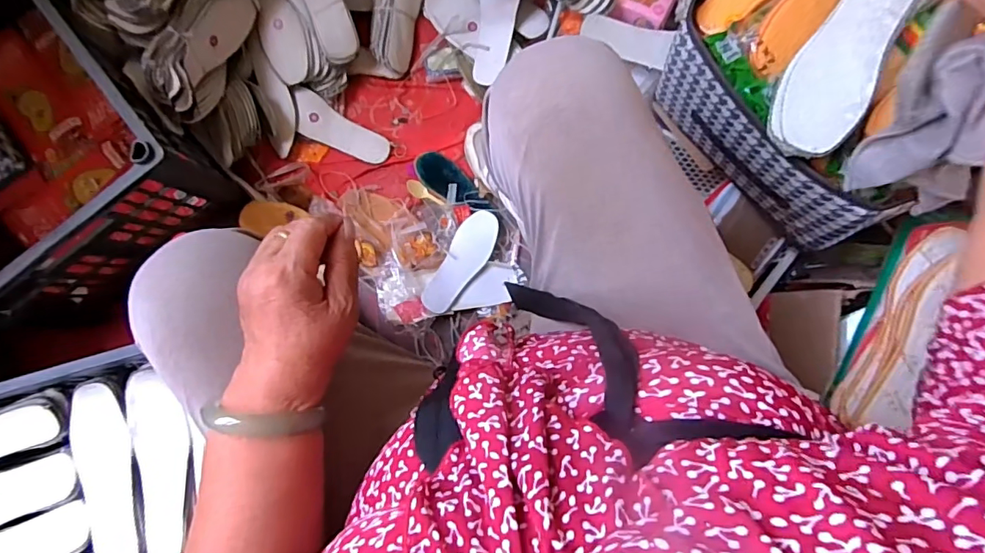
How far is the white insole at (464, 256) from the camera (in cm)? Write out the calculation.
Edge pixels: (491, 212), (433, 314)
True span ≈ 18.3 cm
Span in the image = √((491 − 433)² + (314 − 212)²) = 117 px
Focal length ≈ 510 px
Distance = focal length × true span / span in the image = 510 × 18.3 / 117 = 79.8 cm
